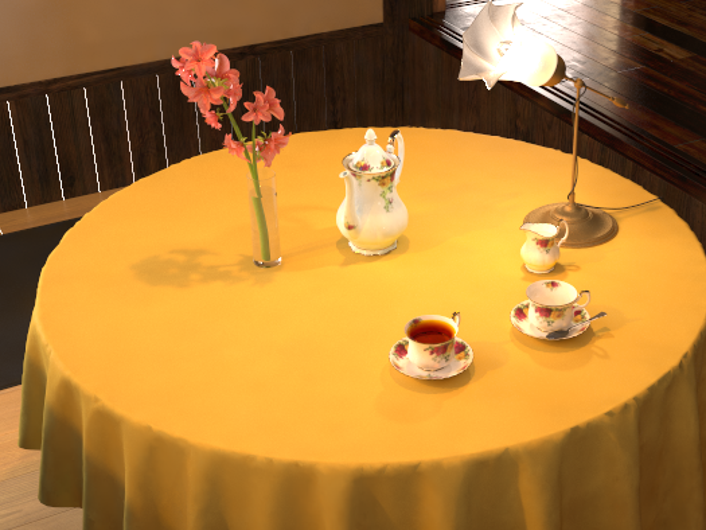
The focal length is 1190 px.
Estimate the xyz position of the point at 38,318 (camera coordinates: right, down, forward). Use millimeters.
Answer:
(-568, 95, 2209)

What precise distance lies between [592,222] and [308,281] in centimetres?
60

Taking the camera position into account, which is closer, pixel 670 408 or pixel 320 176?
pixel 670 408

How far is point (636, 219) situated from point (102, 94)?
2249 millimetres

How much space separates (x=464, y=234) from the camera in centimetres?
243

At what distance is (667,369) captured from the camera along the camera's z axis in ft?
6.53

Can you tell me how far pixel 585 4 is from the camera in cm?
461

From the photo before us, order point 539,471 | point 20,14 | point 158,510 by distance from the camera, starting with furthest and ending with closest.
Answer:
point 20,14
point 158,510
point 539,471

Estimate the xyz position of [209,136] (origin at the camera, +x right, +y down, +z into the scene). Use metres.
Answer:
(-0.52, -0.47, 4.36)

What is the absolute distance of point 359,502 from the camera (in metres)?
1.83

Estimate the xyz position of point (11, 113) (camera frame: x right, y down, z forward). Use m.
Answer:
(-1.12, -0.50, 4.01)

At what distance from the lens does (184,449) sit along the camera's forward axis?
6.19 feet

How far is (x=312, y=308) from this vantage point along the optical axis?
7.23 feet

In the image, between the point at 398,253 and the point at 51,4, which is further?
the point at 51,4

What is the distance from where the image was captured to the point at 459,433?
1.86 metres

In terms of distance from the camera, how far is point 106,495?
207 cm

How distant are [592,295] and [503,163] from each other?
0.61m

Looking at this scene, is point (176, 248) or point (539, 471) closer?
point (539, 471)

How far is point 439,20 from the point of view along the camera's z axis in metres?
4.48

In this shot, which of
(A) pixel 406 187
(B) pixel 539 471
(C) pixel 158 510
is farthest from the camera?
(A) pixel 406 187

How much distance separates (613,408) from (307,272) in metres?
0.69

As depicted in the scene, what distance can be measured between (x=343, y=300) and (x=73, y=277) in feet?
1.74

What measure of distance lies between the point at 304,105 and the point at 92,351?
250 centimetres
